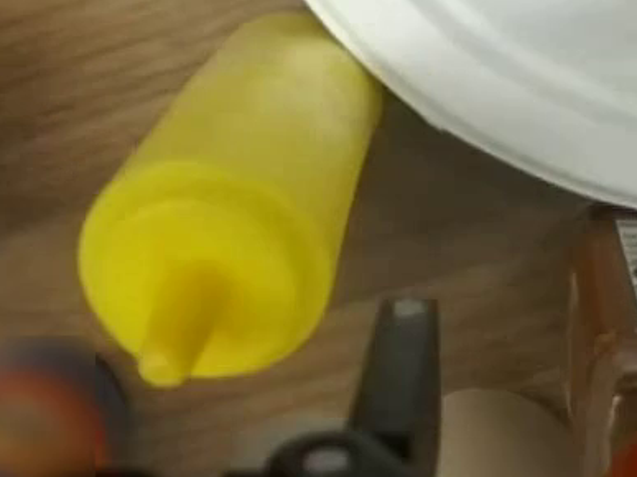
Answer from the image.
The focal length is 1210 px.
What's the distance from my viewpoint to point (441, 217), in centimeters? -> 26.1 cm
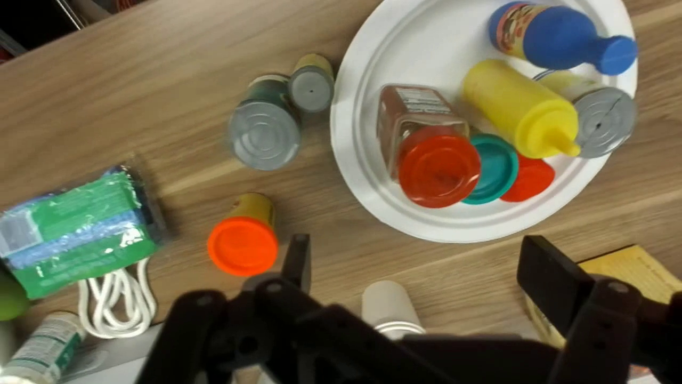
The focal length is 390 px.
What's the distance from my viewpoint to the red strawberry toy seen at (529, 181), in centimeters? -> 28.2 cm
